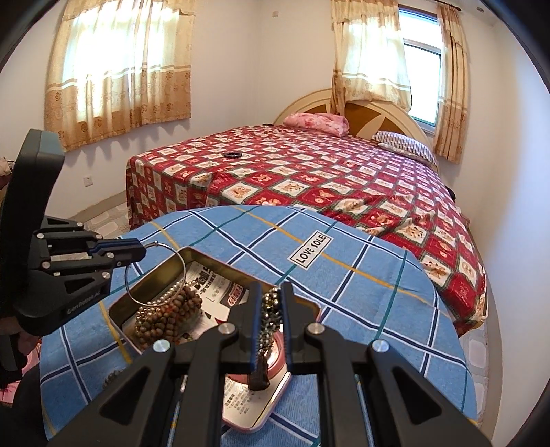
1. Which is closer to where the photo was taken from, the point at 318,196 or the point at 276,78?
the point at 318,196
2. Taking the point at 381,349 as the reference, how far behind it is the point at 336,226 in depth? Roughly is fine. Say it as you would aloud.
thirty-five centimetres
3. How far off is the point at 200,204 from whoever took this picture? Roughly is fine. Say it as you would aloud.
sixty-nine centimetres
4. From the camera, how far is the point at 317,142? Roughly is fine. Say it as you would aloud.
one hundred thirty-two centimetres
5. If I'm looking through this camera, how far away is the point at 394,286? Roughly is fine. Say it as you would aloud.
twenty-seven centimetres
